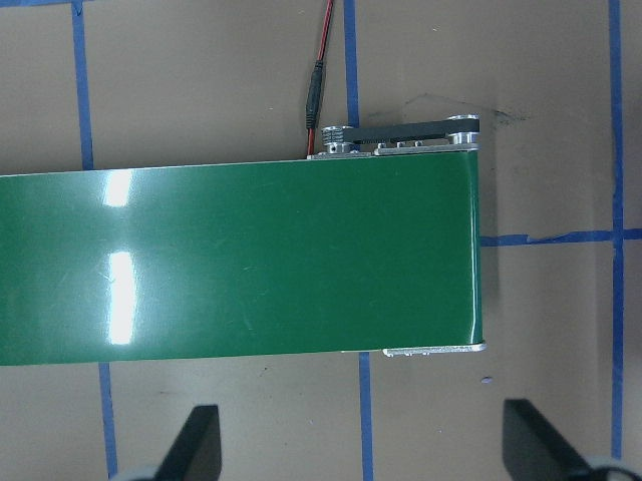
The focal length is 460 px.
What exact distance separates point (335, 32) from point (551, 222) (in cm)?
26.1

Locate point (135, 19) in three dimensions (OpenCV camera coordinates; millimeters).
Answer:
(-170, -195, 412)

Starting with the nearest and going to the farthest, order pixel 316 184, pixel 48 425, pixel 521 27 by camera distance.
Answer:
1. pixel 316 184
2. pixel 521 27
3. pixel 48 425

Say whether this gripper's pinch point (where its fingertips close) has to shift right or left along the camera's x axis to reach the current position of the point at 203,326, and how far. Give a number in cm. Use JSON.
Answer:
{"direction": "left", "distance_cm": 10.9}

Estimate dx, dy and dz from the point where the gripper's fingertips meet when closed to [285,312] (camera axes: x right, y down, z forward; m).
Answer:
(-0.044, -0.001, 0.208)

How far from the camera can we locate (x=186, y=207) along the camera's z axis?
36.3 cm

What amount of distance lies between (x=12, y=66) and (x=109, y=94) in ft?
0.30

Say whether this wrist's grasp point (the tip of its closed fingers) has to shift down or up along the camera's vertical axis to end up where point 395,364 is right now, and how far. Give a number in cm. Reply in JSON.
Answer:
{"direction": "down", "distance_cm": 5.9}

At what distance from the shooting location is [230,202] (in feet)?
1.19

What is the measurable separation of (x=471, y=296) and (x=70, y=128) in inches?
14.92

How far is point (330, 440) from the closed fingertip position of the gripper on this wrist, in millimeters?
309

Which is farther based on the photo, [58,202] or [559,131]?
[559,131]

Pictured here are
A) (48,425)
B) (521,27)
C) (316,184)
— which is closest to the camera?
(316,184)

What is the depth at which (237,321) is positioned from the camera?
368mm

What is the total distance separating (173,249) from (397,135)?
198mm

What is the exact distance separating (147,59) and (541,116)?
1.172 feet

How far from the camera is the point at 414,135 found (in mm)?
360

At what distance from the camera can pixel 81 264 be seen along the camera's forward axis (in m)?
0.36

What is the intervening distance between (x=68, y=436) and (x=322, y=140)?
367 mm

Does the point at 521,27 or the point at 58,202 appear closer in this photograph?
the point at 58,202

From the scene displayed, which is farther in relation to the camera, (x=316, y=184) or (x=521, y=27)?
(x=521, y=27)

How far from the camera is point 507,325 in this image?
0.43 meters

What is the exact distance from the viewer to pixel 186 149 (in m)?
0.42

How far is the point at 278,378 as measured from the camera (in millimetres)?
435

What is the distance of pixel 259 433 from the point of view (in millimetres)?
439

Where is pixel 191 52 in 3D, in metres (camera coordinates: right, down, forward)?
(-0.121, -0.166, 0.414)

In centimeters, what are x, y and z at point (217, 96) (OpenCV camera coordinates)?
(-9.9, -12.7, 41.7)
